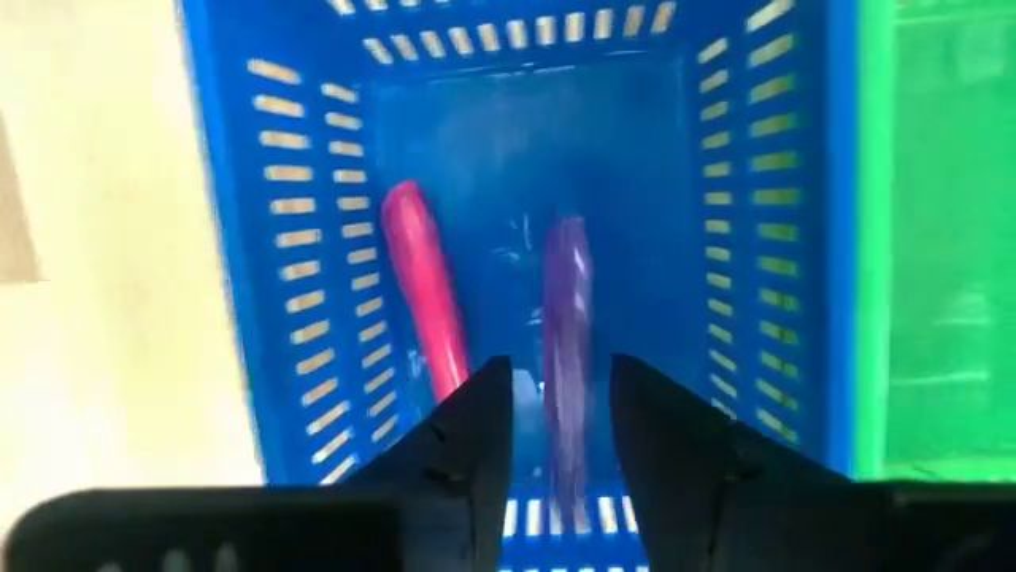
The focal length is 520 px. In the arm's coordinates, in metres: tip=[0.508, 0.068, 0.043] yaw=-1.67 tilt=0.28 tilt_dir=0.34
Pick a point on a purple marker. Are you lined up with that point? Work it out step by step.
Purple marker: at (567, 302)
Spot straight below the gripper: (568, 341)
Error right in the picture ≈ 0.000 m
Error up in the picture ≈ 0.011 m
Picture right, in the arm's axes = (cos(yaw), sin(yaw)) = (cos(-1.67), sin(-1.67)) = (-0.099, -0.995)
Picture up, in the arm's axes = (-sin(yaw), cos(yaw)) = (0.995, -0.099)
Move = error right × picture right + error up × picture up = 0.000 × (-0.099, -0.995) + 0.011 × (0.995, -0.099) = (0.011, -0.001) m
Goal = tip + move = (0.508, 0.068) + (0.011, -0.001) = (0.519, 0.067) m
Length of the move = √(0.011² + (-0.001)²) = 0.011 m
Lined up (within 0.02 m)? 0.011 < 0.02, so yes
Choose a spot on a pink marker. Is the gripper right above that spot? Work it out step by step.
Pink marker: at (424, 302)
Spot straight below the gripper: (568, 341)
Error right in the picture ≈ -0.039 m
Error up in the picture ≈ 0.010 m
Picture right, in the arm's axes = (cos(yaw), sin(yaw)) = (cos(-1.67), sin(-1.67)) = (-0.099, -0.995)
Picture up, in the arm's axes = (-sin(yaw), cos(yaw)) = (0.995, -0.099)
Move = error right × picture right + error up × picture up = -0.039 × (-0.099, -0.995) + 0.010 × (0.995, -0.099) = (0.014, 0.038) m
Goal = tip + move = (0.508, 0.068) + (0.014, 0.038) = (0.522, 0.106) m
Length of the move = √(0.014² + 0.038²) = 0.040 m
Lined up (within 0.02 m)? 0.040 ≥ 0.02, so no
